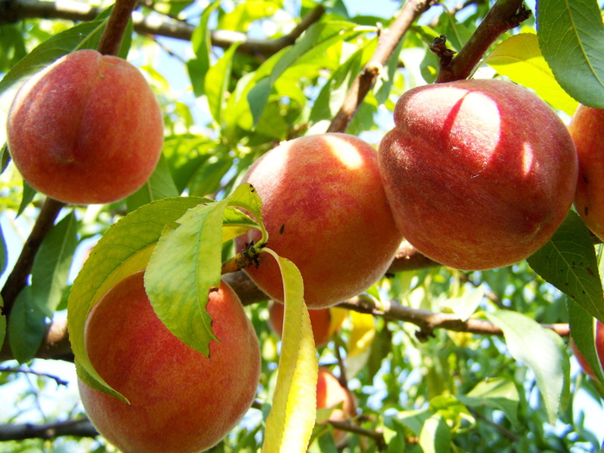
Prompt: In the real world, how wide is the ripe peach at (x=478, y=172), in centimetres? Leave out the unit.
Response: 7.0

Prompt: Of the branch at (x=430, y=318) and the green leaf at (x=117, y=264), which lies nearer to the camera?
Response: green leaf

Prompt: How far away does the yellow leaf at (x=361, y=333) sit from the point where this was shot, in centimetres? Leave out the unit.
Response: 60.4

